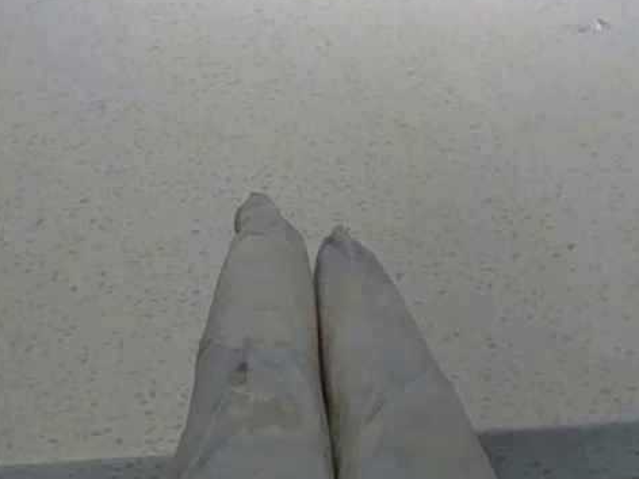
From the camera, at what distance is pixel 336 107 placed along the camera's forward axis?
47.6cm

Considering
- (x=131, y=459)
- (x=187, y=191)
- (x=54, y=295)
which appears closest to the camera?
(x=131, y=459)

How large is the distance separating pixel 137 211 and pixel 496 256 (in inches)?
6.49

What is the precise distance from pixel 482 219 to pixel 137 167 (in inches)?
6.70

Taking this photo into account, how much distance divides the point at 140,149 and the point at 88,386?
0.526 feet

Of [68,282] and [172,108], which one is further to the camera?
[172,108]

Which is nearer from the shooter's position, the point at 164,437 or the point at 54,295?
the point at 164,437

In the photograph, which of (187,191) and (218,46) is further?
(218,46)

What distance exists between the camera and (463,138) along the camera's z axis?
0.45m

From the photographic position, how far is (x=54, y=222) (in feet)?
1.32

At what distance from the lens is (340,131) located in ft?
1.50

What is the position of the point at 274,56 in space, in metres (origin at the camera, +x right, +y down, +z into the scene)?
(-0.028, -0.106, 0.521)

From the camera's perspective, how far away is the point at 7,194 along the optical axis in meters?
0.42

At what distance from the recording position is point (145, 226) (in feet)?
1.32

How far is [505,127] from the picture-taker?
459mm

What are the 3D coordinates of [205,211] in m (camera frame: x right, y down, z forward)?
(-0.055, -0.012, 0.410)

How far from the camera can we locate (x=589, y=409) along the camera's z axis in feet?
1.05

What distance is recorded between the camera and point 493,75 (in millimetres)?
499

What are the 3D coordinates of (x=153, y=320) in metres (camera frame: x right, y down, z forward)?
(-0.069, 0.033, 0.355)

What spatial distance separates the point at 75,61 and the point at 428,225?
250 mm

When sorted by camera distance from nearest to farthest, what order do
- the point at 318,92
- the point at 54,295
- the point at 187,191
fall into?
the point at 54,295 < the point at 187,191 < the point at 318,92

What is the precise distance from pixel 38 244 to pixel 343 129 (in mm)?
166

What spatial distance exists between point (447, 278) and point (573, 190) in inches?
3.43
